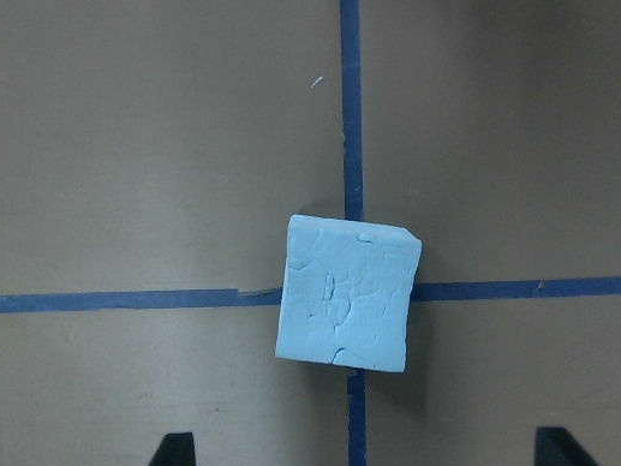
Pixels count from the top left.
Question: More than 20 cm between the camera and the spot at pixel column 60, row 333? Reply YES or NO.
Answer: YES

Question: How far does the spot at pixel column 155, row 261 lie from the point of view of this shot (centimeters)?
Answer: 30.4

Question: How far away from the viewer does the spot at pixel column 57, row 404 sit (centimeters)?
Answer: 31.4

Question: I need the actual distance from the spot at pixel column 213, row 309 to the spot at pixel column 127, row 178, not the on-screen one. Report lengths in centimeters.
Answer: 8.4

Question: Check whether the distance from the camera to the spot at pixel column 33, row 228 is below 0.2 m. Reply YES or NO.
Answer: NO

